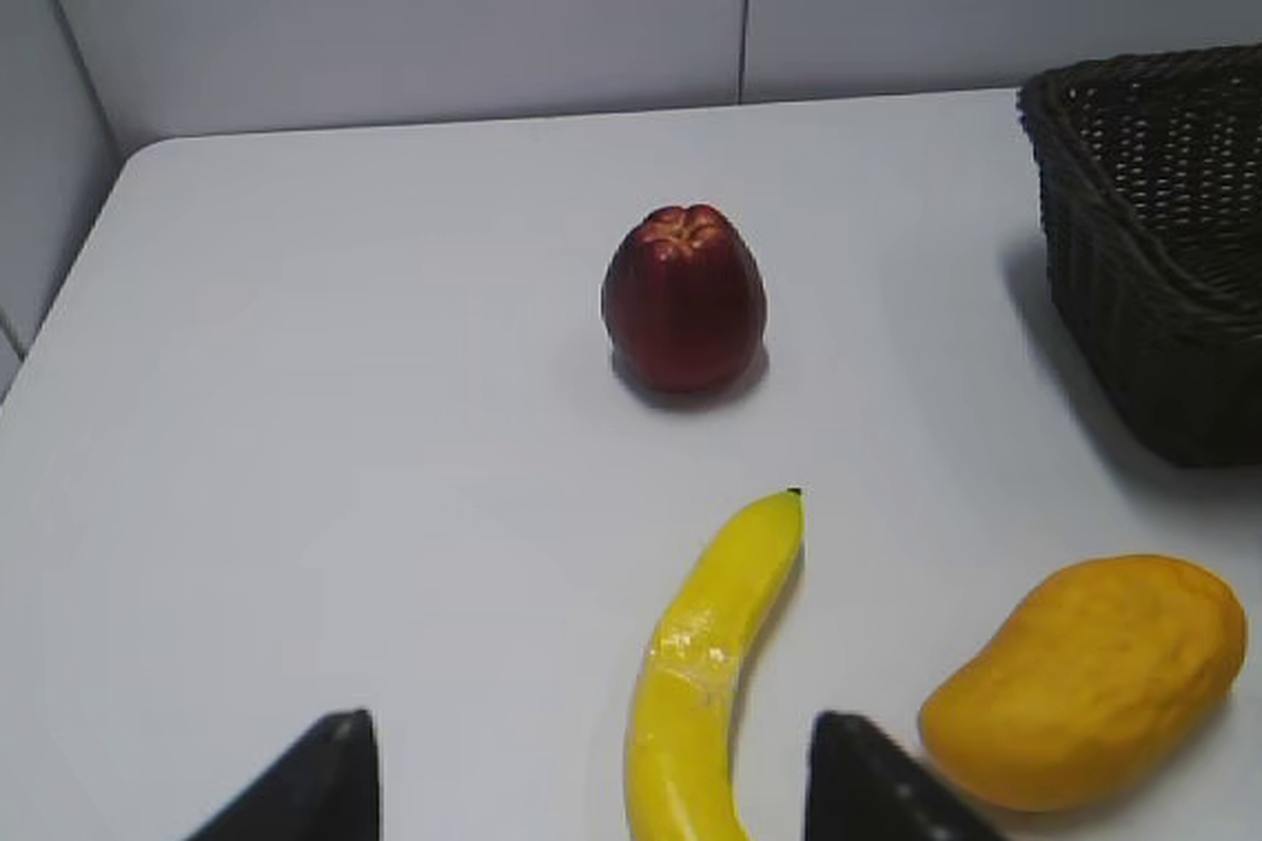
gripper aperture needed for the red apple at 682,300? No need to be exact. It measures about 7 cm.
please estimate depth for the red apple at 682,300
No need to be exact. Close to 45 cm.
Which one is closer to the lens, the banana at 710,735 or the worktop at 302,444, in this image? the banana
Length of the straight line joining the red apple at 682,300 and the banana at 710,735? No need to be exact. About 19 cm, straight-line.
